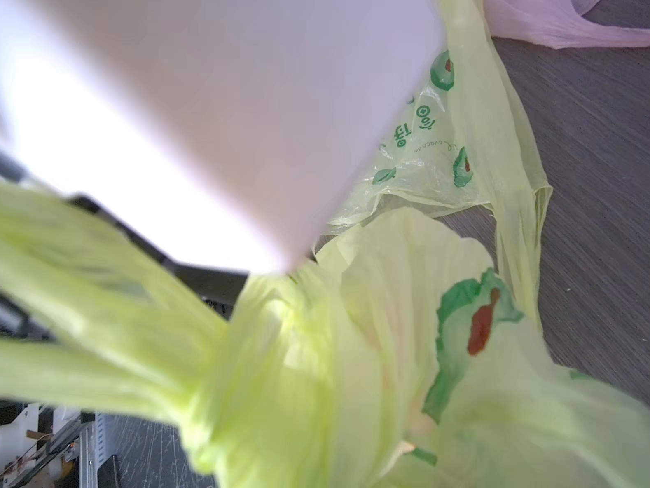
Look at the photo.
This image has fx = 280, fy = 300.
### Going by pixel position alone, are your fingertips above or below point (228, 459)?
Above.

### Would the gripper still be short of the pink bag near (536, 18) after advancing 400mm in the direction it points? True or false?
False.

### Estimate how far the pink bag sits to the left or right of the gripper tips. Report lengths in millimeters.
230mm to the right.

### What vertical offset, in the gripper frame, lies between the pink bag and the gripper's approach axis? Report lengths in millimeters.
156mm up.

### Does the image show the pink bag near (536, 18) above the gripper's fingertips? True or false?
True.

